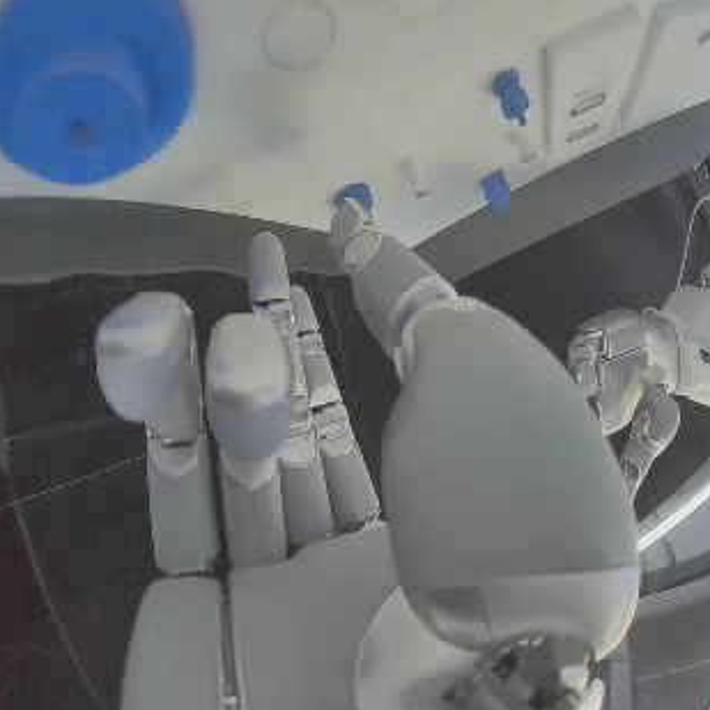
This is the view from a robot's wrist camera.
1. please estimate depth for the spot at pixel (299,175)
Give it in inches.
About 5.7 inches.
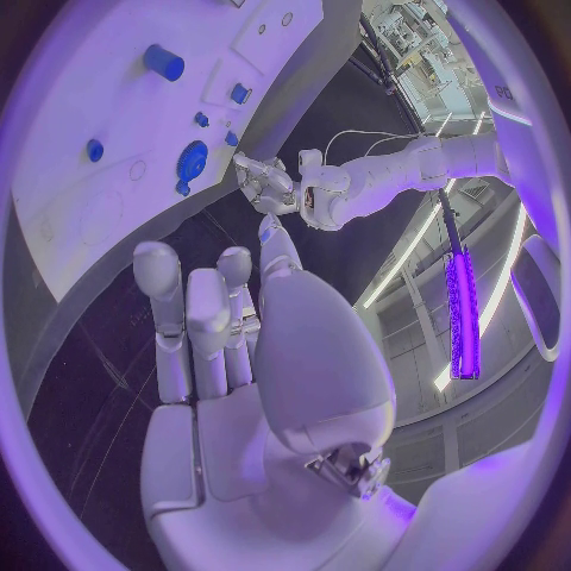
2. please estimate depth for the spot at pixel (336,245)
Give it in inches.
About 45.8 inches.
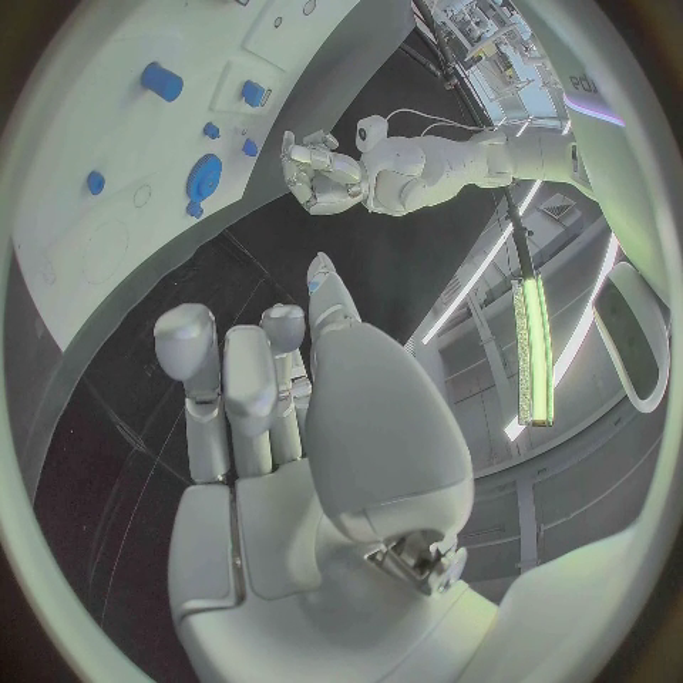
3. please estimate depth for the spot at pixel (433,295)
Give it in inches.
About 48.9 inches.
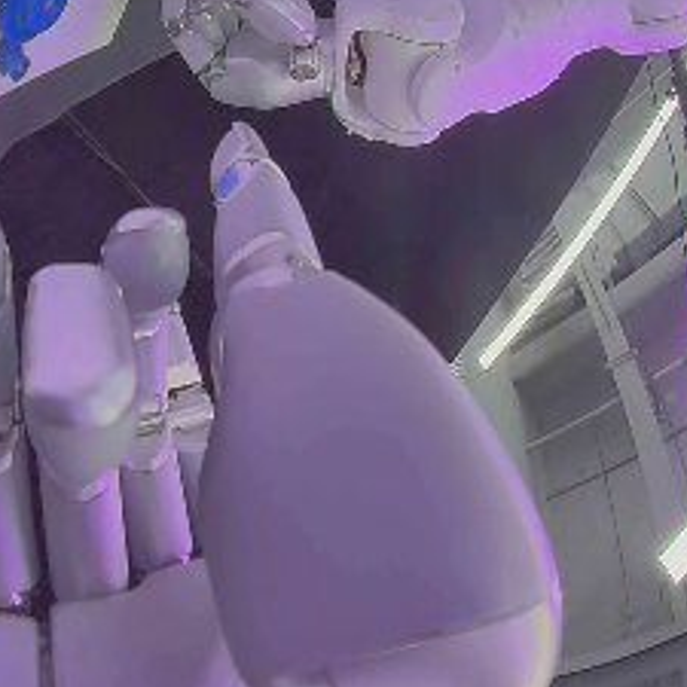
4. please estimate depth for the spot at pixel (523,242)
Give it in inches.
About 51.0 inches.
